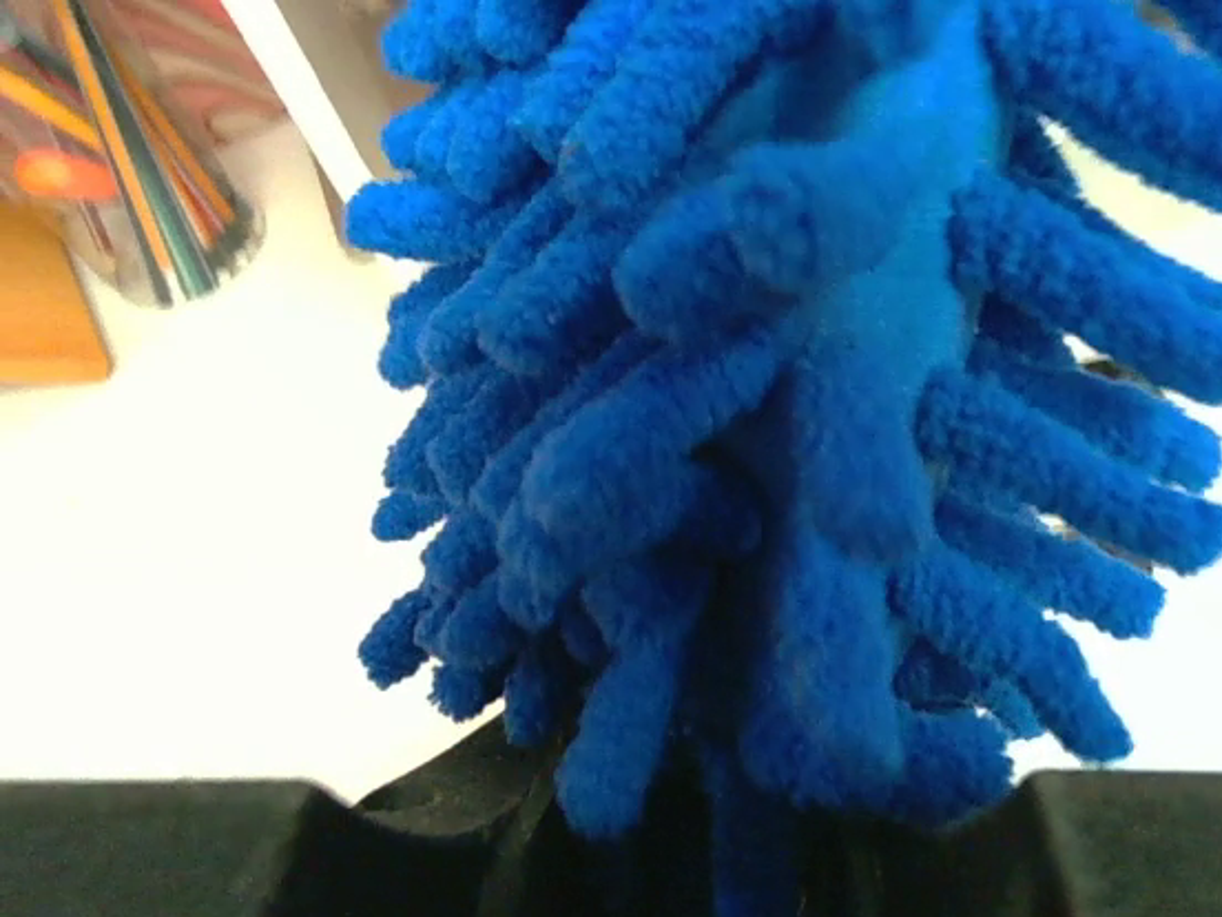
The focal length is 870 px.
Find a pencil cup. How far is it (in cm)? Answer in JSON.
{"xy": [145, 204], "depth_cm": 40.9}
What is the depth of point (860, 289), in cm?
6.8
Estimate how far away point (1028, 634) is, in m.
0.07
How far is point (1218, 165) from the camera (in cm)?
6.2
